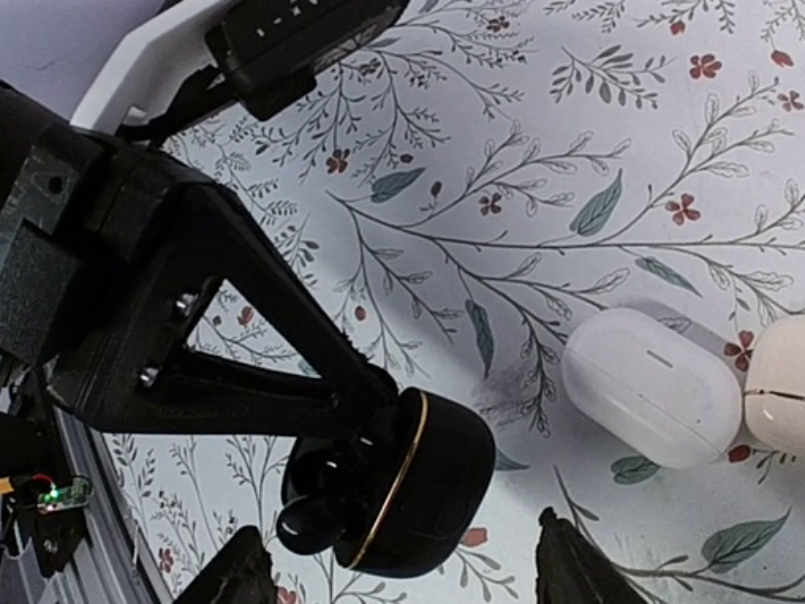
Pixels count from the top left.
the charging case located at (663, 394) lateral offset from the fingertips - right by 8.1 cm
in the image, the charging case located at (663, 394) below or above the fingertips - above
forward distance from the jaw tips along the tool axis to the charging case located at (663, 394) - 5.7 cm
